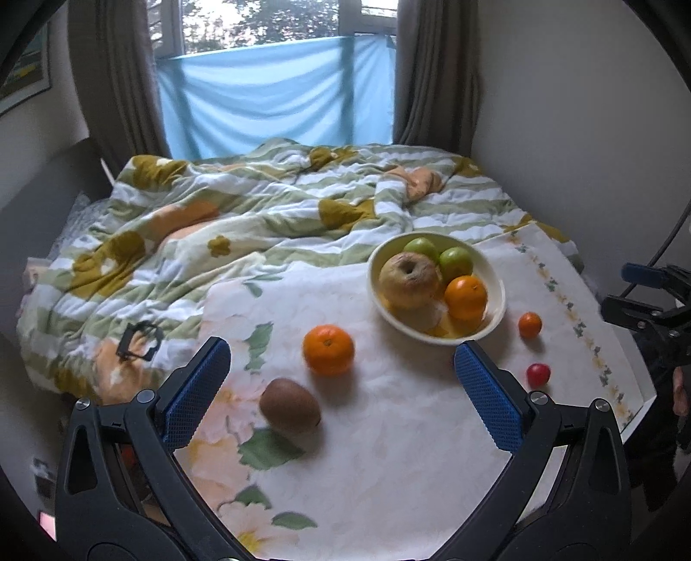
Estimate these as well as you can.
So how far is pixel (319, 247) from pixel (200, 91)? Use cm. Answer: ~117.7 centimetres.
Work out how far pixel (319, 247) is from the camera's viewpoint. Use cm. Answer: ~71.5 centimetres.
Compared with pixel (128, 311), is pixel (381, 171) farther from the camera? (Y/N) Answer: Y.
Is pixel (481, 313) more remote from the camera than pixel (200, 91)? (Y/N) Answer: N.
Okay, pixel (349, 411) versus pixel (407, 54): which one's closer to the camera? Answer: Pixel (349, 411).
